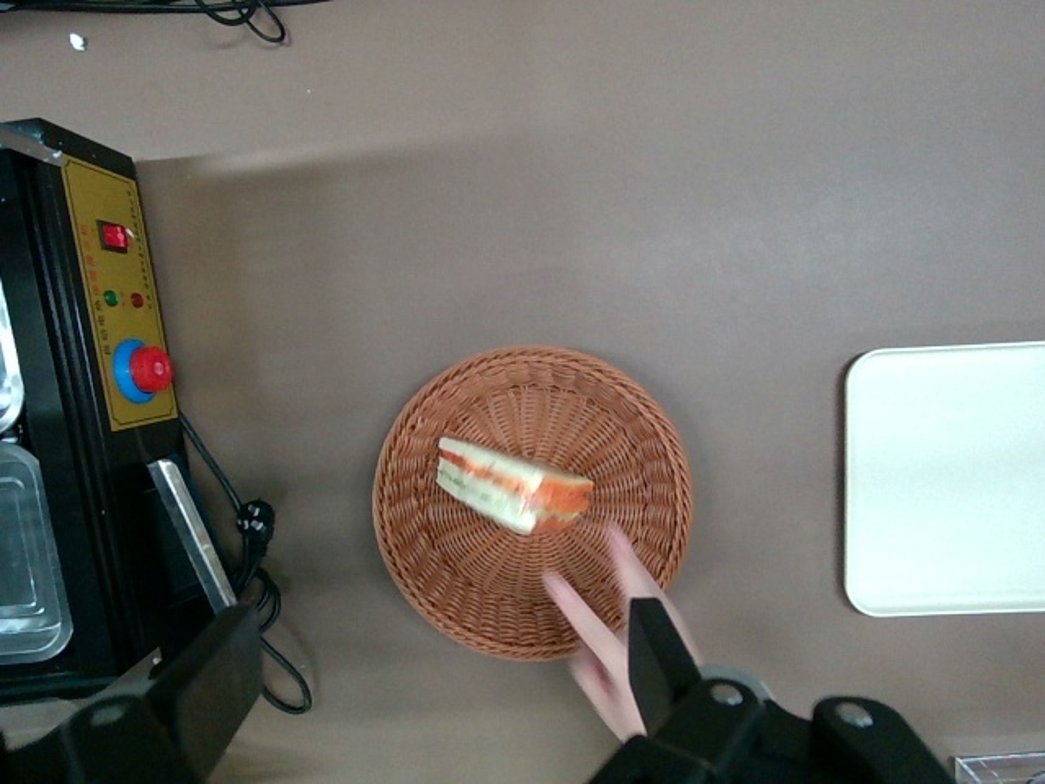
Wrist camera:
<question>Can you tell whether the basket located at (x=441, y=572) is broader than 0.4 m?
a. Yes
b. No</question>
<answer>b.</answer>
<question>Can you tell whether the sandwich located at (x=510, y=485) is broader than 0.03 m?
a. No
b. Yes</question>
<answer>b.</answer>
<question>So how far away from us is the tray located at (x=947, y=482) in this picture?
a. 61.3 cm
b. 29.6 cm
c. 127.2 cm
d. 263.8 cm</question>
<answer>a.</answer>
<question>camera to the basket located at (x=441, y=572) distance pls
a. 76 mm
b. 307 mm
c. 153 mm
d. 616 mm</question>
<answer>d.</answer>
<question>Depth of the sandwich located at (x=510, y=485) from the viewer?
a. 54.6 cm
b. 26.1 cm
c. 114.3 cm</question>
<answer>a.</answer>
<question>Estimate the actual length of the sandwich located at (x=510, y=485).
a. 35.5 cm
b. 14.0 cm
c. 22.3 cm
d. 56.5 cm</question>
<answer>b.</answer>
